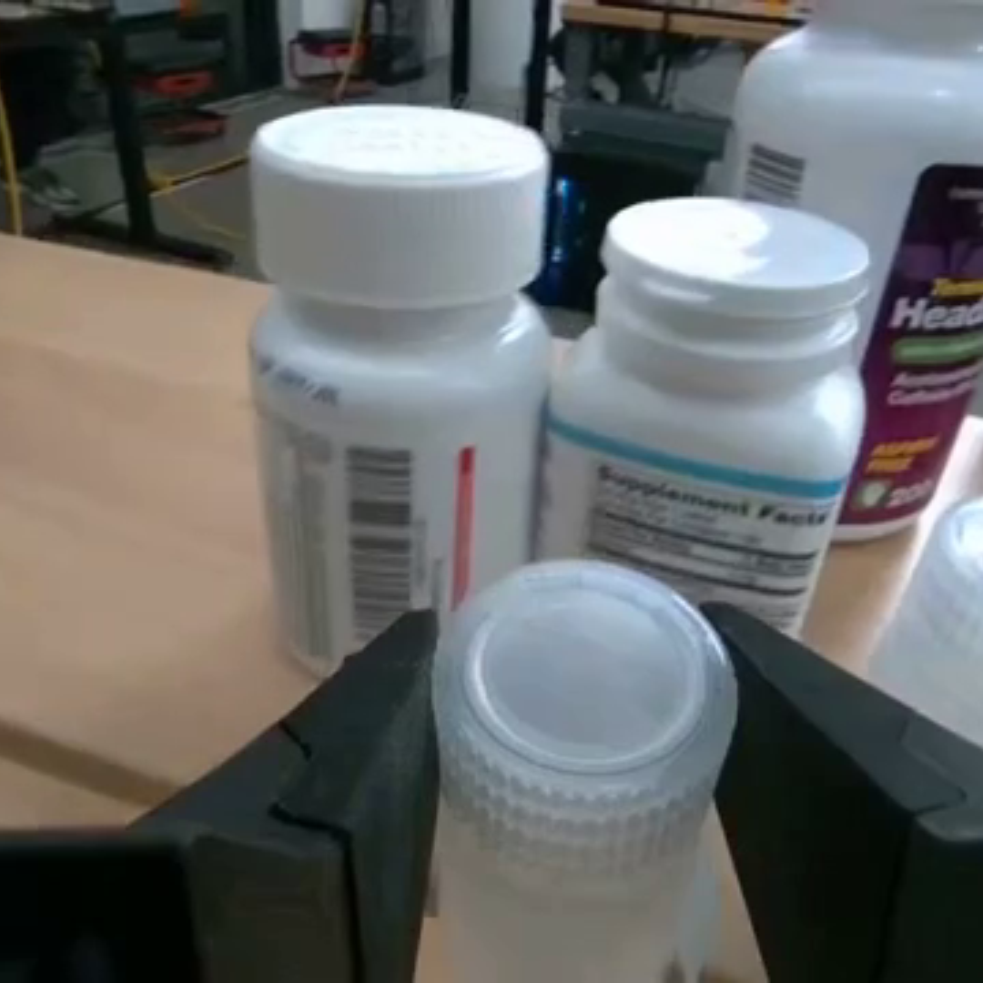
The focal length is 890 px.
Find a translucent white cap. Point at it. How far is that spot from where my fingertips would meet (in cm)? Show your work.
Where the fingertips would meet: pixel (579, 641), depth ≈ 10.9 cm
Translucent white cap: pixel (580, 716), depth ≈ 9.0 cm
Ahead = object depth − fingertip depth = 9.0 − 10.9 = -1.9 cm
Right of the fingertips ≈ -0.2 cm
Down from the fingertips ≈ 0.4 cm
Total distance = √(ahead² + right² + down²) = √((-1.9)² + (-0.2)² + 0.4²) = 2.0 cm
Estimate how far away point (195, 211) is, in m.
3.155
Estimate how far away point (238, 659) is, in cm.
16.7
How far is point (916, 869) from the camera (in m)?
0.058
